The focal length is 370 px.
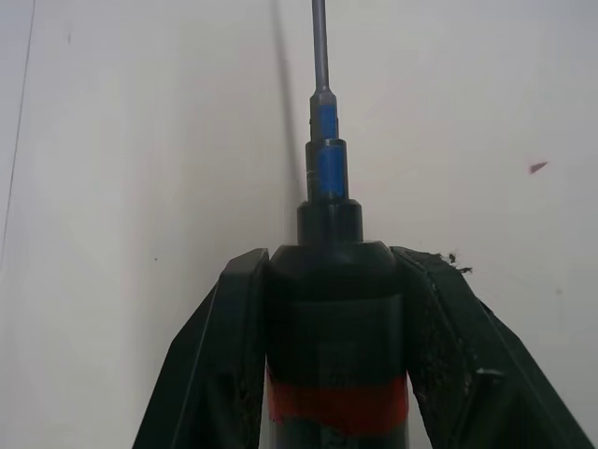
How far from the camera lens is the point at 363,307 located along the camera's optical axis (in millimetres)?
77

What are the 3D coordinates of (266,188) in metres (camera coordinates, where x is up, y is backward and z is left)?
(0.013, -0.128, 0.011)

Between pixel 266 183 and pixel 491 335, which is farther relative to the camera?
pixel 266 183

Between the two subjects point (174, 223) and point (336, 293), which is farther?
point (174, 223)

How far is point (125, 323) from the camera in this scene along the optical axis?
0.423 ft

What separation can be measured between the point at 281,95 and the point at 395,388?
0.337 ft

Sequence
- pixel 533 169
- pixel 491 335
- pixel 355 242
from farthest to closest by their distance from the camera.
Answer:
pixel 533 169 > pixel 355 242 > pixel 491 335

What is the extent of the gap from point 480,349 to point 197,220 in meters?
0.10

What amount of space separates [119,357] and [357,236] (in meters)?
0.10

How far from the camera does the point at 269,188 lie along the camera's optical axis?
0.13m

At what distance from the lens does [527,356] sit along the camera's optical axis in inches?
2.40

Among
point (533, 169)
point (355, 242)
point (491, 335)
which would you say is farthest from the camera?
point (533, 169)

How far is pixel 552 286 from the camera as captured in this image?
0.329 ft

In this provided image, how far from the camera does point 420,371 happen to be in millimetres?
77

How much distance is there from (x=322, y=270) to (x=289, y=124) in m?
0.07

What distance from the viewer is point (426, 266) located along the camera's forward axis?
80 mm

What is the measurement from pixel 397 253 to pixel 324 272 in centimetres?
2.1

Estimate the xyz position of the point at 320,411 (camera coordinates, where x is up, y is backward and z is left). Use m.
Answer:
(-0.039, -0.078, -0.004)

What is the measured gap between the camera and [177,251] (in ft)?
0.43

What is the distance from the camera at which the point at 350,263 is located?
0.260 ft

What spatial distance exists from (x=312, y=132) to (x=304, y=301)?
0.04 meters

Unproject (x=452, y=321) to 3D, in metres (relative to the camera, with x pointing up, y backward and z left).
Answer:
(-0.017, -0.064, -0.027)

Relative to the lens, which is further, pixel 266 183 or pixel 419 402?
pixel 266 183
